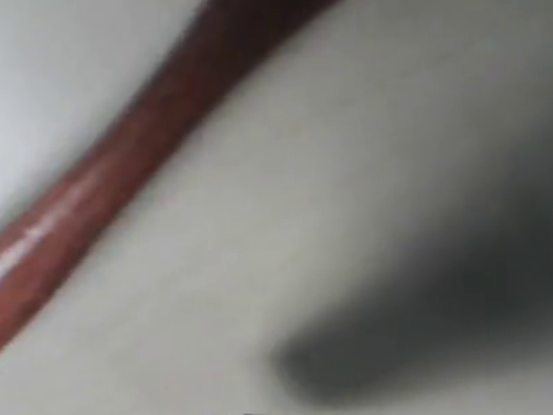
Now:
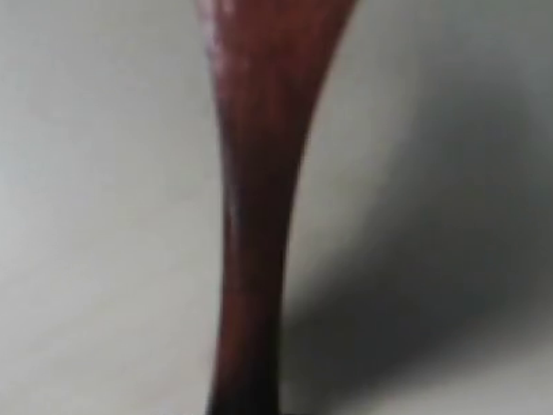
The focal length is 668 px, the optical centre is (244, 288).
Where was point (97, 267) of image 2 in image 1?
[245, 186]
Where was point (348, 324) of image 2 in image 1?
[546, 255]
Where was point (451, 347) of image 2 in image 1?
out of view
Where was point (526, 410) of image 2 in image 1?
out of view
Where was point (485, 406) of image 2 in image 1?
out of view
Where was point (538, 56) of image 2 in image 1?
out of view
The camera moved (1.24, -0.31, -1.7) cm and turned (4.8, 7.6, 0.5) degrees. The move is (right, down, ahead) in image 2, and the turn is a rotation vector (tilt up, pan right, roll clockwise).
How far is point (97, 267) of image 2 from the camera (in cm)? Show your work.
Match in image 1: (245, 186)
Lens distortion: small
Without the rotation = (245, 186) rotated by (-4.8, -7.6, -0.5) degrees = (156, 243)
Shift in x = 156 - 97 = 59 px
Pixels from centre = 156 - 244 = -88 px
Depth = (focal length · move right - pixels from centre · move ahead) / shift = (668 · 1.24 - (-88) · (-1.7)) / 59 = (828.32 - 149.6) / 59 = 678.72 / 59 = 11.5 cm
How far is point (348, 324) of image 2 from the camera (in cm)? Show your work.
Match in image 1: (546, 255)
Lens distortion: small
Without the rotation = (546, 255) rotated by (-4.8, -7.6, -0.5) degrees = (445, 309)
Shift in x = 445 - 348 = 97 px
Pixels from centre = 445 - 244 = 201 px
Depth = (focal length · move right - pixels from centre · move ahead) / shift = (668 · 1.24 - 201 · (-1.7)) / 97 = (828.32 - (-341.7)) / 97 = 1170.02 / 97 = 12.1 cm
